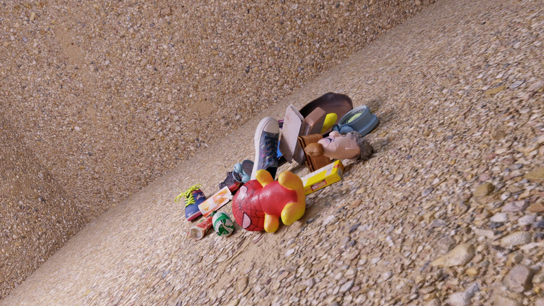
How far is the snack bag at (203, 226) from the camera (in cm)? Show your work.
Edge pixels: (189, 230), (215, 212)
Physical span ≈ 10.2 cm
Span in pixels = √((215 − 189)² + (230 − 212)²) = 32 px
Focal length ≈ 390 px
Depth = focal length × physical span / span in pixels = 390 × 10.2 / 32 = 124.3 cm
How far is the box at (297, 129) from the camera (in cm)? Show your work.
Edge pixels: (316, 107), (302, 163)
Physical span ≈ 17.2 cm
Span in pixels = √((316 − 302)² + (163 − 107)²) = 58 px
Depth = focal length × physical span / span in pixels = 390 × 17.2 / 58 = 115.7 cm
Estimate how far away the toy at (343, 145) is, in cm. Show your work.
Edge pixels: (305, 147), (373, 149)
Physical span ≈ 17.2 cm
Span in pixels = √((373 − 305)² + (149 − 147)²) = 68 px
Depth = focal length × physical span / span in pixels = 390 × 17.2 / 68 = 98.6 cm
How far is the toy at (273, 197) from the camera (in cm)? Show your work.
Edge pixels: (232, 201), (305, 201)
Physical span ≈ 17.4 cm
Span in pixels = 305 − 232 = 73 px
Depth = focal length × physical span / span in pixels = 390 × 17.4 / 73 = 93.0 cm
